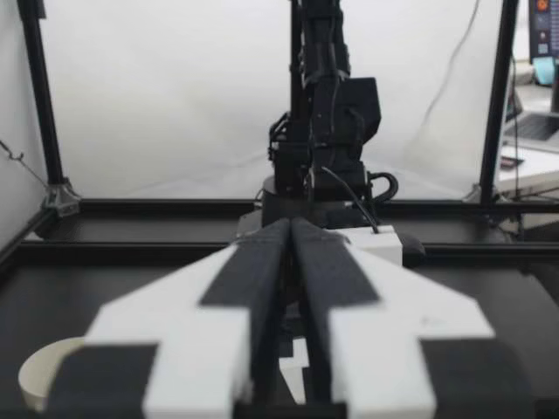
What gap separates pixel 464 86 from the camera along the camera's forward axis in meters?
0.861

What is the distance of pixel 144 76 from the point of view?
82.3cm

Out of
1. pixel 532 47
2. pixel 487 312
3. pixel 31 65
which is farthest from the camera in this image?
pixel 532 47

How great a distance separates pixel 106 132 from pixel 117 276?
0.260 meters

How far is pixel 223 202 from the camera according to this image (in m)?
0.873

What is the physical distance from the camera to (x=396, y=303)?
0.070m

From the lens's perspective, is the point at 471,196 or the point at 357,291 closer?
the point at 357,291

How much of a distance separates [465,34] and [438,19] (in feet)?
0.156

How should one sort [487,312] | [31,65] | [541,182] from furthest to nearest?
[541,182] > [31,65] > [487,312]

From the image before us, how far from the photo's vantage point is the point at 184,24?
797 mm

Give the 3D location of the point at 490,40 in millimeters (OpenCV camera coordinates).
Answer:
(289, -248, 832)

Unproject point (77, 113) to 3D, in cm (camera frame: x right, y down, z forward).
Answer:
(-33.0, -13.9, 83.9)

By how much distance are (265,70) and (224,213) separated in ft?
0.746

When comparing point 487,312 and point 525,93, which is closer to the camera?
point 487,312

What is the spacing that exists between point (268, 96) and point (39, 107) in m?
0.333

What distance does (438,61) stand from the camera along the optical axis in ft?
2.773

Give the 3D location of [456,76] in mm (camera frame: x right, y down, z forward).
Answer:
(244, -199, 854)

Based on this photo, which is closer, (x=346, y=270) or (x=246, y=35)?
(x=346, y=270)

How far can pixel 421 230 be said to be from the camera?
0.812 meters

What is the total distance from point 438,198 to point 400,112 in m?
0.162

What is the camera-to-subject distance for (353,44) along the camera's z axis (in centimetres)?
82.8

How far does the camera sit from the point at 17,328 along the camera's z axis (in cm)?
60.5

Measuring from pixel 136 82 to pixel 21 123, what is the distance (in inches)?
6.65
